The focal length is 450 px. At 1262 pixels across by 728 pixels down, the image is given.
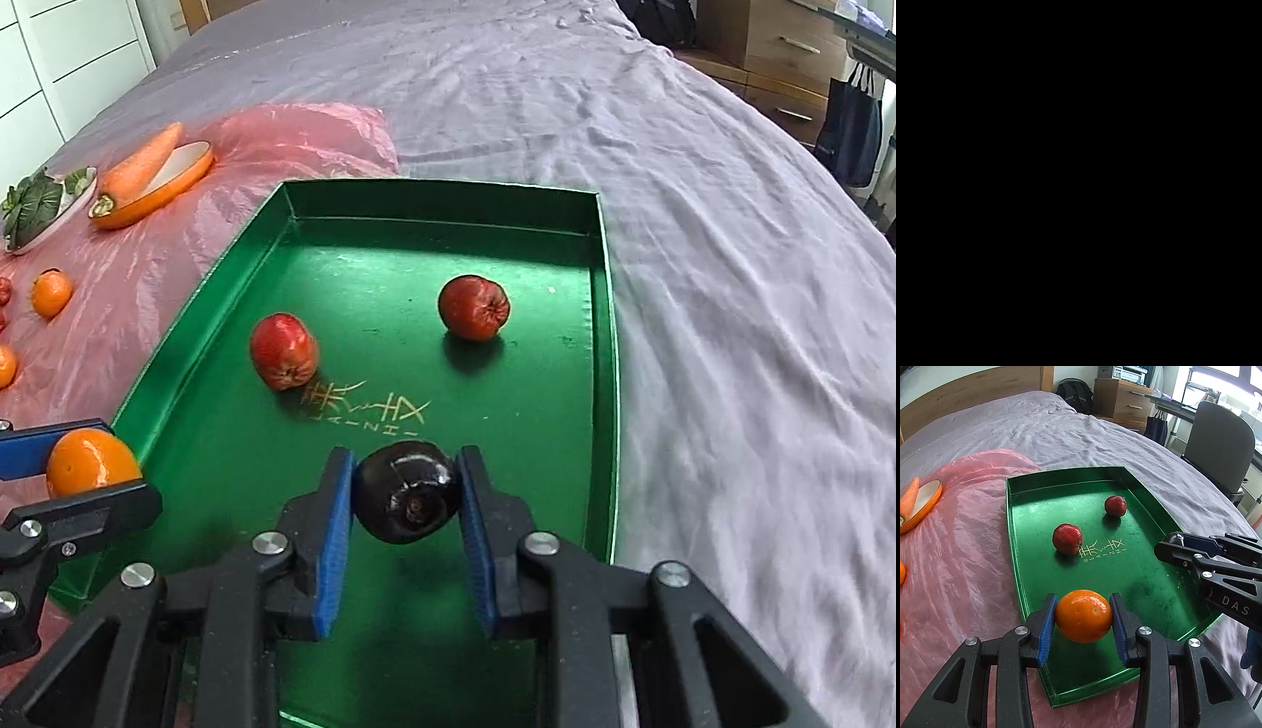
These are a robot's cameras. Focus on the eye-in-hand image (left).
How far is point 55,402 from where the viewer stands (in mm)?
206

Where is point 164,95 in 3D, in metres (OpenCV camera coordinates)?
(-0.615, -0.598, 0.706)

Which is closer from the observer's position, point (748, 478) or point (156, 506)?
point (156, 506)

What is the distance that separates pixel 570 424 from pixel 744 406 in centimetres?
8.8

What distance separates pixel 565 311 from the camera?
233 mm

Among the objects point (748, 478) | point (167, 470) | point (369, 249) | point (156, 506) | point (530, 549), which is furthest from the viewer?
point (369, 249)

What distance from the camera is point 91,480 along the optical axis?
0.104 meters

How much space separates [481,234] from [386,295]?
0.254 ft

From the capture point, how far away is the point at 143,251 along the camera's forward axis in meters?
0.297

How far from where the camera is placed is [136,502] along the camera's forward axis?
109mm

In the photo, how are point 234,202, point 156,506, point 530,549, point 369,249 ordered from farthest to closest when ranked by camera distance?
1. point 234,202
2. point 369,249
3. point 156,506
4. point 530,549

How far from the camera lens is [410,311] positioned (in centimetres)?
24.1

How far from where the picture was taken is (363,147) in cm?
34.5

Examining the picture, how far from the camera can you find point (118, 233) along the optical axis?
1.157 feet

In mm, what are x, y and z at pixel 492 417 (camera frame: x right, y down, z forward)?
(20, 24, 198)

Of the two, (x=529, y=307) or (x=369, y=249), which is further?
(x=369, y=249)

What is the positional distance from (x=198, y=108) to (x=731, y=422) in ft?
2.654

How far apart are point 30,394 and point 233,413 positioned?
0.636ft

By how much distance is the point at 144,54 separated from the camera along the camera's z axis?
1241 millimetres

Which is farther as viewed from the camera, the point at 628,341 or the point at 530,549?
the point at 628,341

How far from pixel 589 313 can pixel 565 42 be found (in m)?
0.714

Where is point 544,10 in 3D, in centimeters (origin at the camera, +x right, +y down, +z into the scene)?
(26.0, -84.9, 81.2)

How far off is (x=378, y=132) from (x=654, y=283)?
270mm
